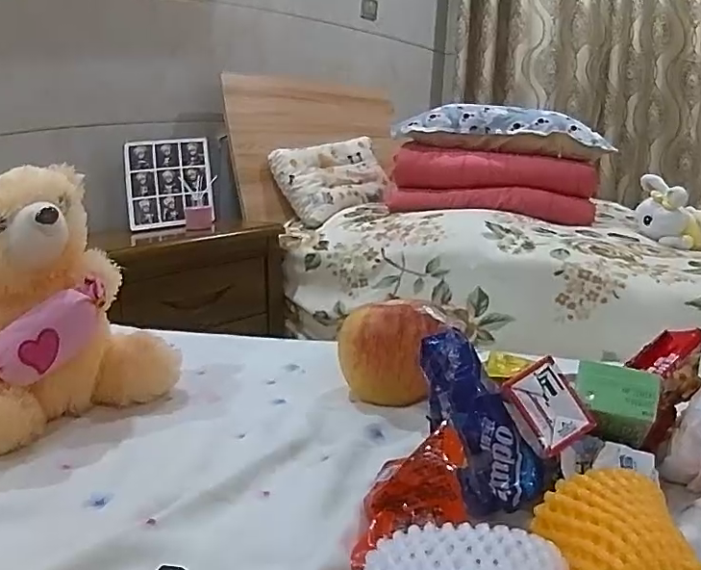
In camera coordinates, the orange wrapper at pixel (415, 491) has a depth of 10.5 inches.
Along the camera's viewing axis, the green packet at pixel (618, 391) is 11.7 inches out.
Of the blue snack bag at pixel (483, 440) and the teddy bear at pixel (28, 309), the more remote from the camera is the teddy bear.
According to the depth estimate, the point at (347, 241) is 58.1 inches from the camera.
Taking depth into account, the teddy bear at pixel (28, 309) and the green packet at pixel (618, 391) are 15.6 inches apart.
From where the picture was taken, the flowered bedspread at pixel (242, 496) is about 12.6 inches away.
